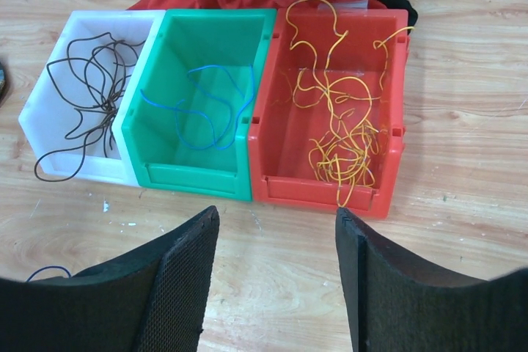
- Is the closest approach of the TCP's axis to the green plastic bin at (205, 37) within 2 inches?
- no
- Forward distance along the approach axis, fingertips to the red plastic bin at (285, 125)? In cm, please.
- ~16.8 centimetres
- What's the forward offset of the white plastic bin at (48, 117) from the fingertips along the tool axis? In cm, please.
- ~17.5 centimetres
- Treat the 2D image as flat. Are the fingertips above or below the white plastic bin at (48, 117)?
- below
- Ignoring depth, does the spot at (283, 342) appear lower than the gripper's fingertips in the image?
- yes
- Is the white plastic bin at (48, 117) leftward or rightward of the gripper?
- left
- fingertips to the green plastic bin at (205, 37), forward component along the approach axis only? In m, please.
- ~0.252 metres
